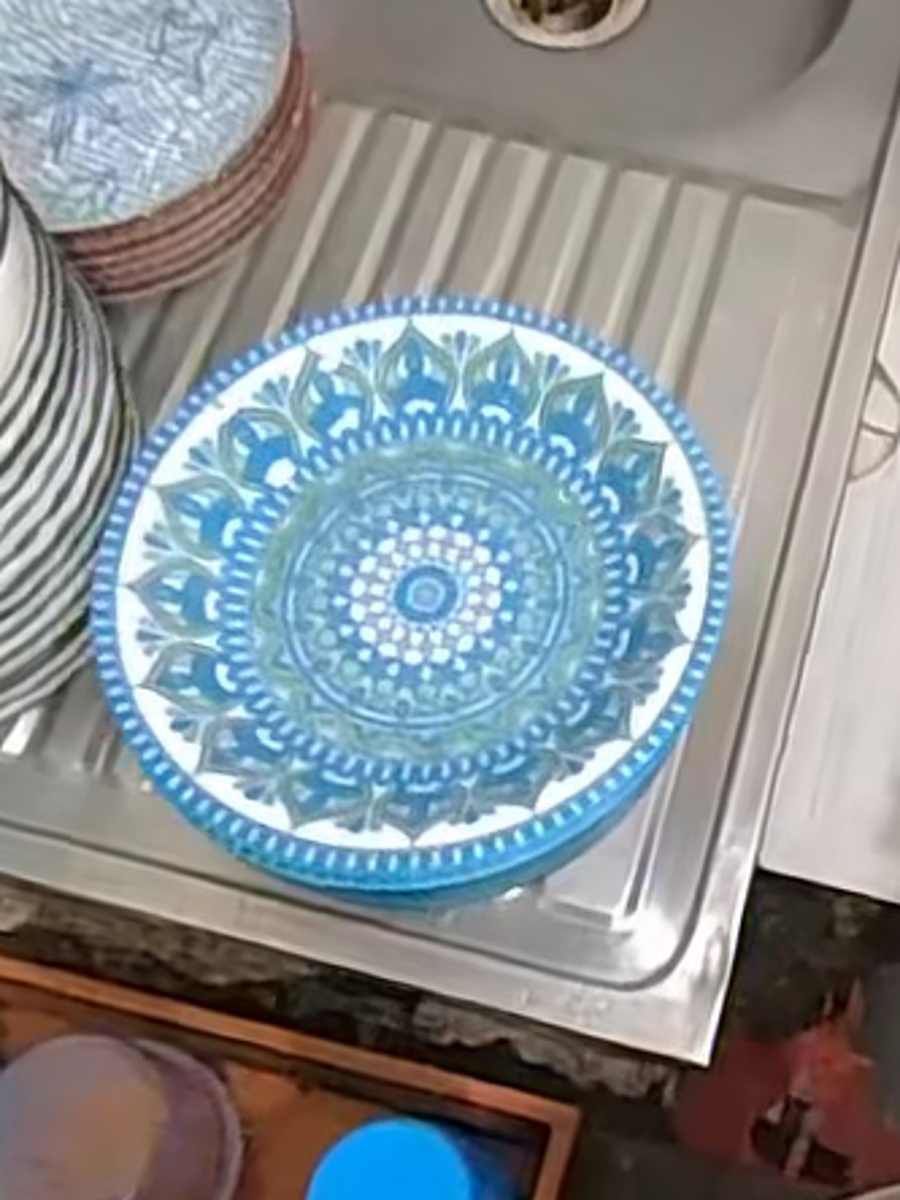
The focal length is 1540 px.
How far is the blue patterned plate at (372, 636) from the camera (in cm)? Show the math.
Opposite edges: (91, 597), (729, 597)
Actual size ≈ 23.8 cm
Size in pixels = 729 − 91 = 638 px
Depth = focal length × actual size / size in pixels = 1540 × 23.8 / 638 = 57.4 cm
